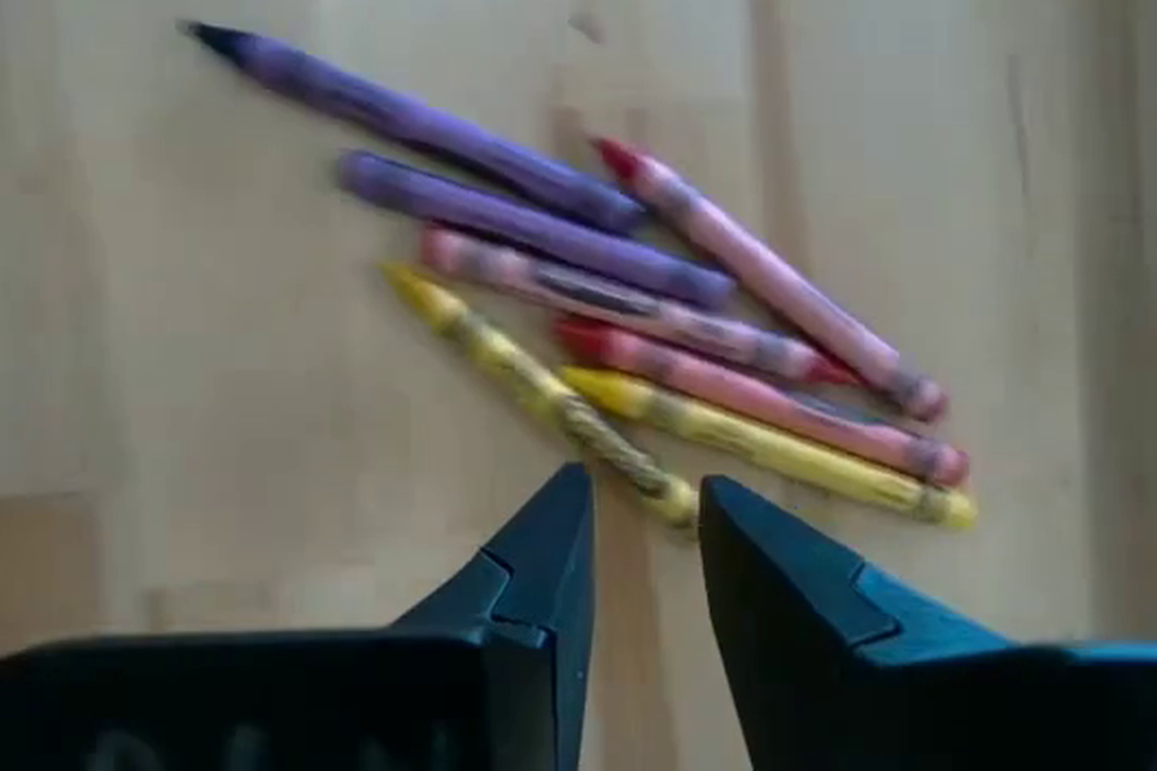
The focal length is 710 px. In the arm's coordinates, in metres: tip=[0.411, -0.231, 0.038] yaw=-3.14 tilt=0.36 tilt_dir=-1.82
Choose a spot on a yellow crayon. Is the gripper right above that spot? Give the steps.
Yellow crayon: pixel (631, 398)
Where the gripper would land: (629, 464)
Gap right in the picture ≈ 0.000 m
Gap up in the picture ≈ 0.014 m
Picture right, in the arm's axes = (cos(yaw), sin(yaw)) = (cos(-3.14), sin(-3.14)) = (-1.000, -0.002)
Picture up, in the arm's axes = (-sin(yaw), cos(yaw)) = (0.002, -1.000)
Move = gap right × picture right + gap up × picture up = 0.000 × (-1.000, -0.002) + 0.014 × (0.002, -1.000) = (0.000, -0.014) m
Target = tip + move = (0.411, -0.231) + (0.000, -0.014) = (0.411, -0.245) m
Distance to move = √(0.000² + (-0.014)²) = 0.014 m
Lined up (within 0.02 m)? 0.014 < 0.02, so yes
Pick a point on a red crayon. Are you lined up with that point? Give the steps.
Red crayon: pixel (835, 424)
Where the gripper would land: (629, 464)
Gap right in the picture ≈ 0.043 m
Gap up in the picture ≈ 0.009 m
Picture right, in the arm's axes = (cos(yaw), sin(yaw)) = (cos(-3.14), sin(-3.14)) = (-1.000, -0.002)
Picture up, in the arm's axes = (-sin(yaw), cos(yaw)) = (0.002, -1.000)
Move = gap right × picture right + gap up × picture up = 0.043 × (-1.000, -0.002) + 0.009 × (0.002, -1.000) = (-0.043, -0.009) m
Target = tip + move = (0.411, -0.231) + (-0.043, -0.009) = (0.368, -0.240) m
Distance to move = √((-0.043)² + (-0.009)²) = 0.044 m
Lined up (within 0.02 m)? 0.044 ≥ 0.02, so no
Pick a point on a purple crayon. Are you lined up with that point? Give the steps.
Purple crayon: pixel (291, 73)
Where the gripper would land: (629, 464)
Gap right in the picture ≈ -0.068 m
Gap up in the picture ≈ 0.077 m
Picture right, in the arm's axes = (cos(yaw), sin(yaw)) = (cos(-3.14), sin(-3.14)) = (-1.000, -0.002)
Picture up, in the arm's axes = (-sin(yaw), cos(yaw)) = (0.002, -1.000)
Move = gap right × picture right + gap up × picture up = -0.068 × (-1.000, -0.002) + 0.077 × (0.002, -1.000) = (0.068, -0.077) m
Target = tip + move = (0.411, -0.231) + (0.068, -0.077) = (0.479, -0.308) m
Distance to move = √(0.068² + (-0.077)²) = 0.103 m
Lined up (within 0.02 m)? 0.103 ≥ 0.02, so no
